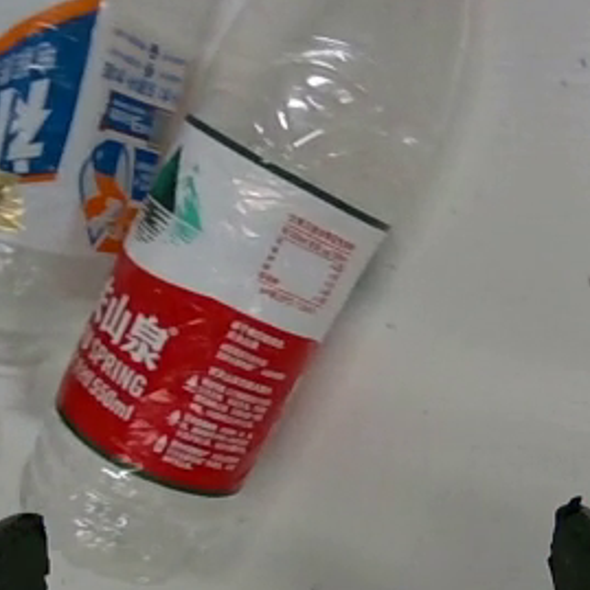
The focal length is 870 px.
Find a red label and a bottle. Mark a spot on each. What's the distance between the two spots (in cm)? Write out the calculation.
Red label: pixel (176, 387), depth ≈ 22.6 cm
Bottle: pixel (316, 126), depth ≈ 21.5 cm
Gap across the image ≈ 7.4 cm
Depth gap = 22.6 - 21.5 = 1.1 cm
Straight-line distance = sqrt(gap across the image^2 + depth gap^2) = sqrt(7.4^2 + 1.1^2) = 7.5 cm
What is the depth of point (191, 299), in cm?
22.0
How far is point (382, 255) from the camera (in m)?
0.26
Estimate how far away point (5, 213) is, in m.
0.24
